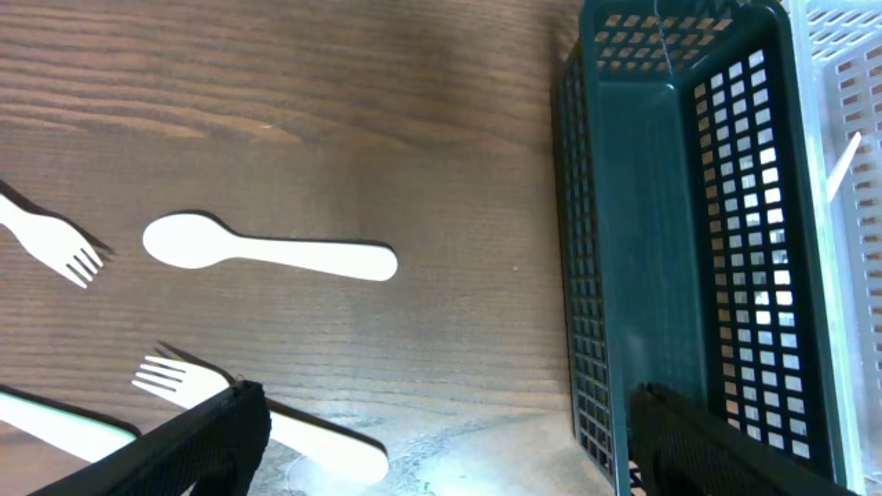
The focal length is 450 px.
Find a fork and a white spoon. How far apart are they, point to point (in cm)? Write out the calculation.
Fork: at (50, 239), depth ≈ 27.3 cm
White spoon: at (188, 241), depth ≈ 28.5 cm
Offset across the image ≈ 7.9 cm
Depth offset = 28.5 - 27.3 = 1.2 cm
Distance = √(offset across the image² + depth offset²) = √(7.9² + 1.2²) = 8.0 cm
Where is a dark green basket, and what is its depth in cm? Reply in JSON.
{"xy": [696, 318], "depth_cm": 32.2}
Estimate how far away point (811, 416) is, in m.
0.245
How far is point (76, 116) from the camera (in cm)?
28.4
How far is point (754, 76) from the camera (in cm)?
27.5
